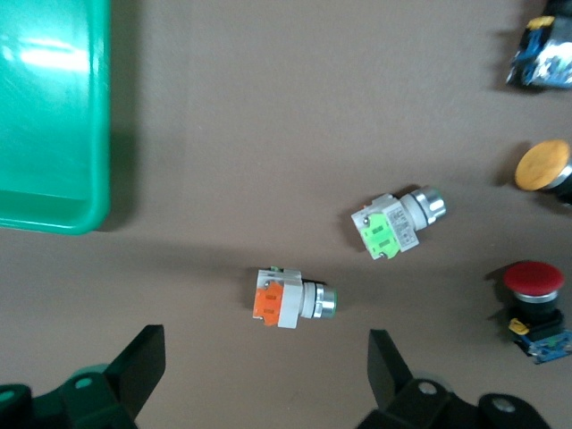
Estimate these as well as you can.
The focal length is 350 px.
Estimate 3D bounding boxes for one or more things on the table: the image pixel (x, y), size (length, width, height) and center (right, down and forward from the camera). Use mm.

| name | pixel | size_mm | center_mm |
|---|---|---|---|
| green and white switch | [388, 226] | [63, 39, 29] | [84, 2, 258] |
| orange and white switch | [282, 296] | [62, 38, 29] | [7, 65, 273] |
| red push button | [535, 279] | [39, 16, 30] | [193, 49, 271] |

